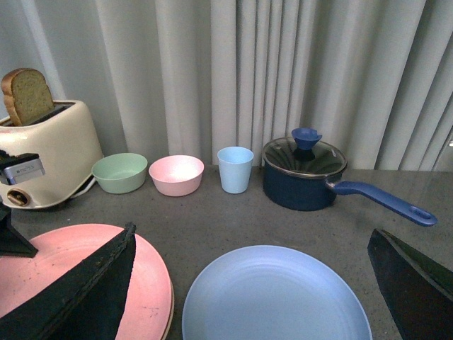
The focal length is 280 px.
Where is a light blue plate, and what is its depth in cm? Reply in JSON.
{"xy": [275, 297], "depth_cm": 38.5}
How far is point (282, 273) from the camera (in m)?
0.416
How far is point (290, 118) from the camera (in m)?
0.638
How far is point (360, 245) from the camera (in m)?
0.480
